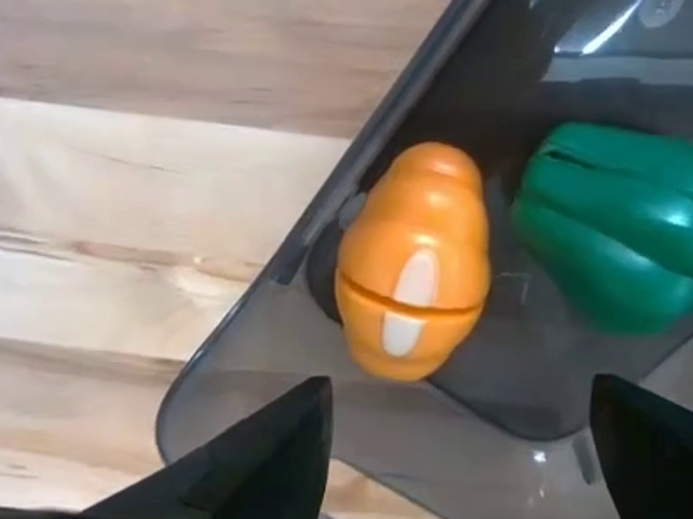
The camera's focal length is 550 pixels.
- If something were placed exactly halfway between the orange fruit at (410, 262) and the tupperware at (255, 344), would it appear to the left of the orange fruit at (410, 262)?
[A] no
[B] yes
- B
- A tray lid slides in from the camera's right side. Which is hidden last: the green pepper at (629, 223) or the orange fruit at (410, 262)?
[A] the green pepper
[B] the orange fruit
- B
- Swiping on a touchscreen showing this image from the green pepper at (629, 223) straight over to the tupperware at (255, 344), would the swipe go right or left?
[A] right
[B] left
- B
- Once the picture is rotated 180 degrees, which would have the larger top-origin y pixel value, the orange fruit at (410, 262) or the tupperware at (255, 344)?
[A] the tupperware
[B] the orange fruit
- B
